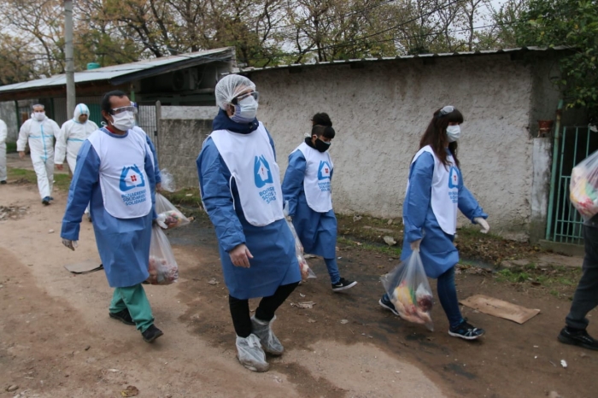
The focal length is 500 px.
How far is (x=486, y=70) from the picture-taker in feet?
21.5

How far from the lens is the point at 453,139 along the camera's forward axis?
3.89 metres

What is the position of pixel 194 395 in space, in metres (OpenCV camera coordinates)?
(-0.64, 1.20, 3.03)

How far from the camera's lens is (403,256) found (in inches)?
155

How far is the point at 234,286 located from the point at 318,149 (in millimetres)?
2047

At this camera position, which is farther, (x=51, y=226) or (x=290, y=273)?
(x=51, y=226)

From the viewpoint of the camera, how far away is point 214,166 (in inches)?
119

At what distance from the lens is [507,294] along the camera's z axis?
4945 mm

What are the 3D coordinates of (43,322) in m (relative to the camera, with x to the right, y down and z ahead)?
(-2.10, 1.02, 4.07)

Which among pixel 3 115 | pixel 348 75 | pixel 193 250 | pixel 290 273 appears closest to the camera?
pixel 290 273

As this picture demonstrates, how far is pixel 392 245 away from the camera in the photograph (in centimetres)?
672

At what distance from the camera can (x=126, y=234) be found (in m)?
3.62

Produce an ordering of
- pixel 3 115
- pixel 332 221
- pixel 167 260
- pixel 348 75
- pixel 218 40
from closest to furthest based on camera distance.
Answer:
1. pixel 167 260
2. pixel 332 221
3. pixel 348 75
4. pixel 218 40
5. pixel 3 115

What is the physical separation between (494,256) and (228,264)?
13.2 feet

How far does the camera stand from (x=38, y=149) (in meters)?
9.09

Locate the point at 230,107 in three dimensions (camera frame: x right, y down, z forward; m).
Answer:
(-0.43, -0.58, 3.12)

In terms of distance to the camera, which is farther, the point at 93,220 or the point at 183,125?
the point at 183,125

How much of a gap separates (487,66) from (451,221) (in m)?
3.59

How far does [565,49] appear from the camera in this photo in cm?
602

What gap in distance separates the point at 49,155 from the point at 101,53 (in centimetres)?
1478

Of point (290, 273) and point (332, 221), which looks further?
point (332, 221)

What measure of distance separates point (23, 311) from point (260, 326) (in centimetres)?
229

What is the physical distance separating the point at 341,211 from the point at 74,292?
464 cm
